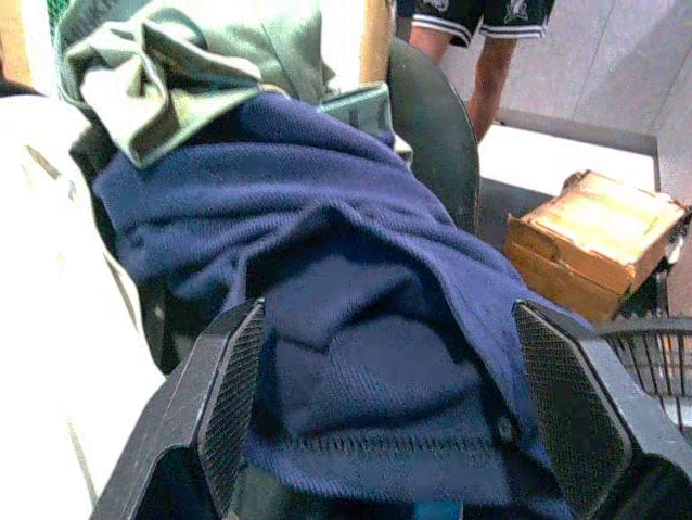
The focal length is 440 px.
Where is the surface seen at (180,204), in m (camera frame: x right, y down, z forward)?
(-0.060, -0.020, 0.159)

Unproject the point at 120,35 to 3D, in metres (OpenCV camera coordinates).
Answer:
(-0.083, -0.082, 0.160)

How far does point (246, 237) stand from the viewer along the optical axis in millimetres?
153

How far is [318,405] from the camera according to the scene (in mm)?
121

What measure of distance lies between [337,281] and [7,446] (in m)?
0.093

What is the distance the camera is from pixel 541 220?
0.887 m

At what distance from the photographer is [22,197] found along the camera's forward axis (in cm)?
14.8

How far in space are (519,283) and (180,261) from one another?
0.121 m

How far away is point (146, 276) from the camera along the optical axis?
16.6cm

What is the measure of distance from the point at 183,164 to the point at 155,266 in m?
0.039

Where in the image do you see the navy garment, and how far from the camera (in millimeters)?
[357, 327], 131 millimeters

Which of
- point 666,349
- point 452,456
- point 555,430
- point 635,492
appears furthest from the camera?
point 666,349

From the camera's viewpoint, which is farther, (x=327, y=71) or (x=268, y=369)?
(x=327, y=71)

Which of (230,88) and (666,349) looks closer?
(230,88)

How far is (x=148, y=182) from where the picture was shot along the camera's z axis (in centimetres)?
16.4

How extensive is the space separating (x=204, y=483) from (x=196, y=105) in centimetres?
13.7

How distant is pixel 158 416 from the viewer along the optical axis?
0.071 metres

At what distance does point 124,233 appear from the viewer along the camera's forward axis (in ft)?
0.550
